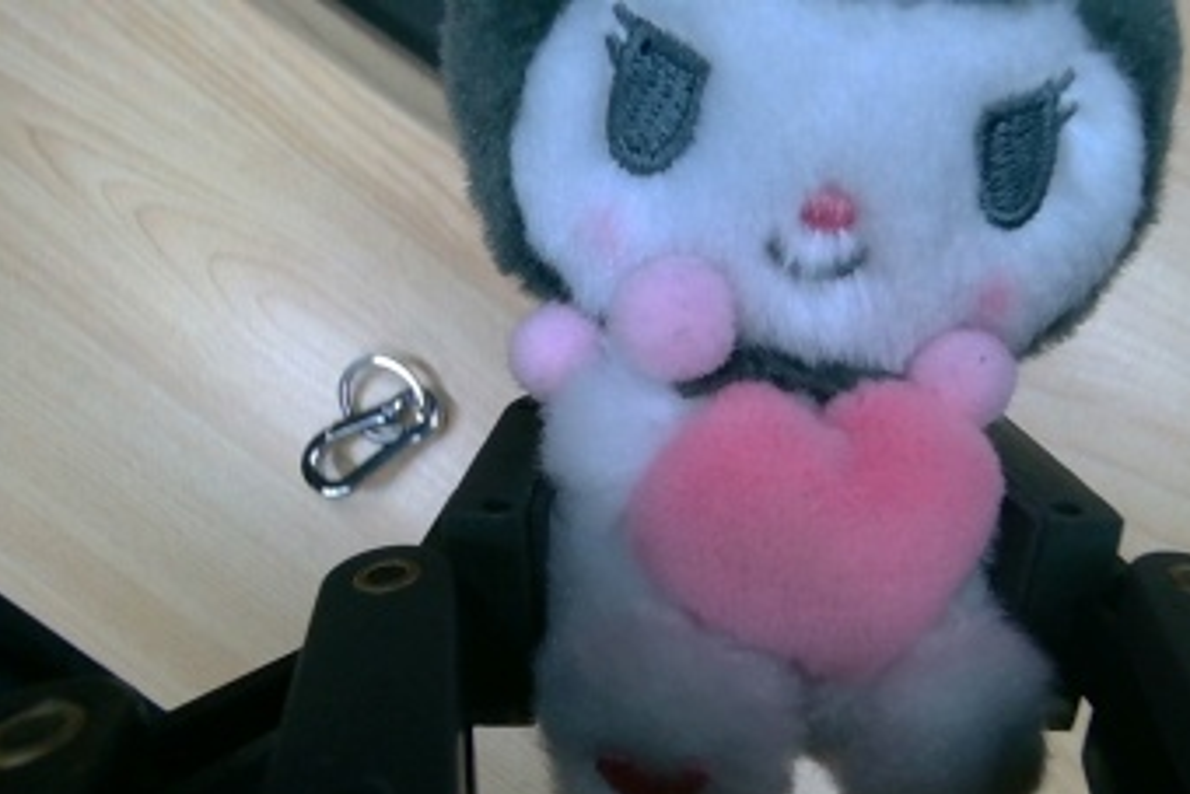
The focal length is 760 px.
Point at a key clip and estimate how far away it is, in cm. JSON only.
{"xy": [397, 424], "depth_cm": 24.7}
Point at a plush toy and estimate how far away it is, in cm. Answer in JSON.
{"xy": [813, 194], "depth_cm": 6.4}
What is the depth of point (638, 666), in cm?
6.9
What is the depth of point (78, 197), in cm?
25.4
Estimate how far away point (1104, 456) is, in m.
0.245
